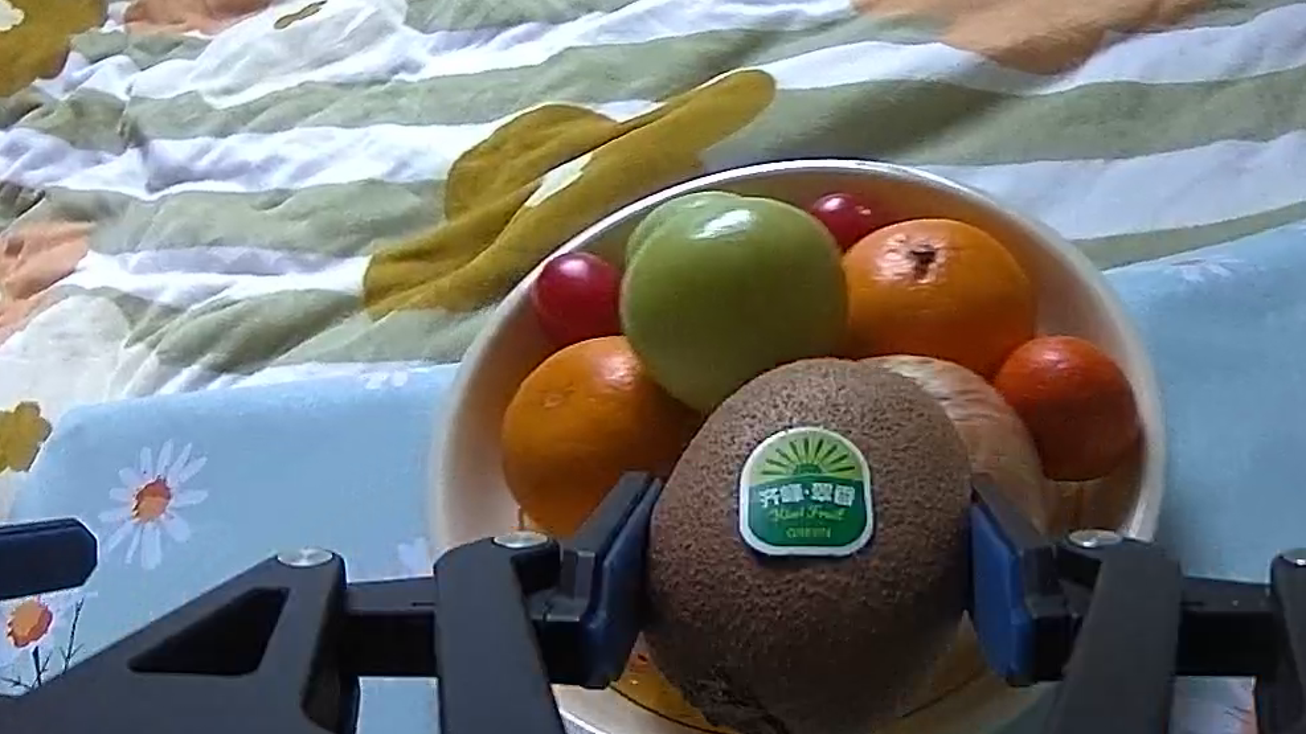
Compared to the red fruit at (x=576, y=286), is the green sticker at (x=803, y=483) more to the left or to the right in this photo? Right.
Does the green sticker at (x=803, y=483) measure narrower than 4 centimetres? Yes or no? Yes.
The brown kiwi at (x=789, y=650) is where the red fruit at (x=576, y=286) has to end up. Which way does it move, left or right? Right.
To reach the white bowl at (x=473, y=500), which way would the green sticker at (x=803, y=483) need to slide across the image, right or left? Left.
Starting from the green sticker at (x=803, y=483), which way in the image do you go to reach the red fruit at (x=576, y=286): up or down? Up.
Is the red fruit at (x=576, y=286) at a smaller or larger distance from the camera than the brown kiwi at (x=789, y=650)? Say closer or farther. Farther.
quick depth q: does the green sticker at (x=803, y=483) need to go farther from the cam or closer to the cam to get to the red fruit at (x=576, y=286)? Farther.
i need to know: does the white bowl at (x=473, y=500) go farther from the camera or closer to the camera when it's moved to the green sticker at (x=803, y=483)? Closer.
